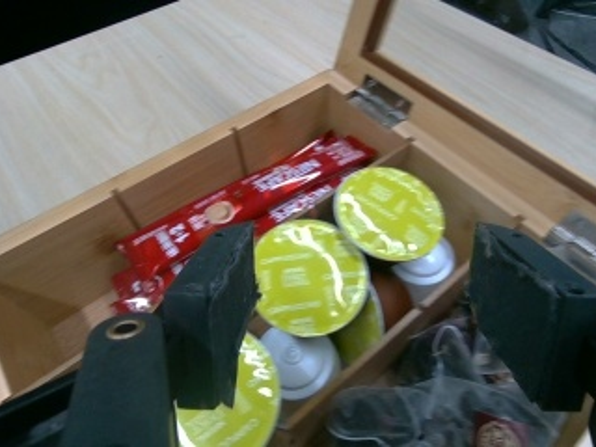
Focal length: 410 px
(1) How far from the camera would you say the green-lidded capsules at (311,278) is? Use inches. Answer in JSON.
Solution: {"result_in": 6.9}
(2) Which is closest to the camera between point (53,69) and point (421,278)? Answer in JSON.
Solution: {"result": "point (421,278)"}
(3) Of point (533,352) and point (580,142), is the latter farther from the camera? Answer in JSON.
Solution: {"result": true}
